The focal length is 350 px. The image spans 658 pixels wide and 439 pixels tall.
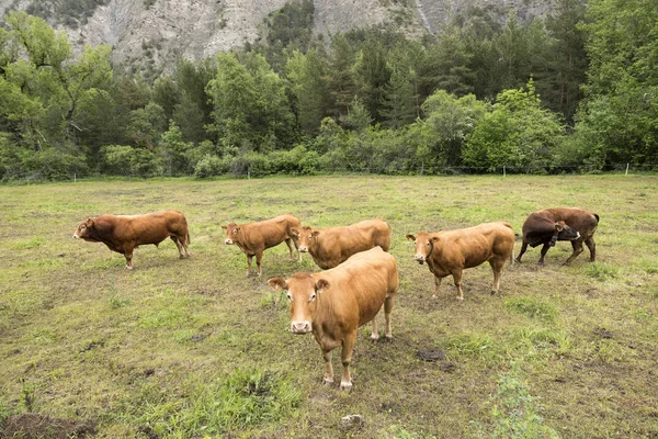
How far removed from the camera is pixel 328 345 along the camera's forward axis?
178 inches

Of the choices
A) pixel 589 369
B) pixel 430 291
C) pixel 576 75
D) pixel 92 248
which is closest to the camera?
pixel 589 369

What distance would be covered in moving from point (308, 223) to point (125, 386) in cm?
962

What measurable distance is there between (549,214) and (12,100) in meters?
50.8

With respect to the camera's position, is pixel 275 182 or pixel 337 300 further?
pixel 275 182

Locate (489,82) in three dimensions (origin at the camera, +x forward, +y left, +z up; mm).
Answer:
(41656, -19259, 16367)

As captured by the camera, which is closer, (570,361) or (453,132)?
(570,361)

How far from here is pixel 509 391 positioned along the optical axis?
175 inches

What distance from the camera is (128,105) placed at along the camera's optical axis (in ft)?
160

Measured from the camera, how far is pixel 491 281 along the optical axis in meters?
8.41

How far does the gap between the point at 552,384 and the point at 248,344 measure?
4.63 m

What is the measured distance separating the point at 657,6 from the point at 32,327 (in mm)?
43629

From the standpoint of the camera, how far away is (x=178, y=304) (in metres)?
7.68

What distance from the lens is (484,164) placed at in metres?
30.9

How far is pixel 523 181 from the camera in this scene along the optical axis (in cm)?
2503

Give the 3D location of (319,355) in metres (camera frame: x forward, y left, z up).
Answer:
(5.62, 0.15, -2.19)

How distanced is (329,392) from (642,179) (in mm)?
28088

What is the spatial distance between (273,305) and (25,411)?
4.08 metres

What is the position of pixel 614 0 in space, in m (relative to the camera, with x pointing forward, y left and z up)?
(31.03, -25.51, 19.54)

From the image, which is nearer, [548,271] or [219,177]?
[548,271]

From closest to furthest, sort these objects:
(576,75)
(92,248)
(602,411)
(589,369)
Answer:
1. (602,411)
2. (589,369)
3. (92,248)
4. (576,75)

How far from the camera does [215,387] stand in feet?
15.8

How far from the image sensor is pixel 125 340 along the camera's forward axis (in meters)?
6.27
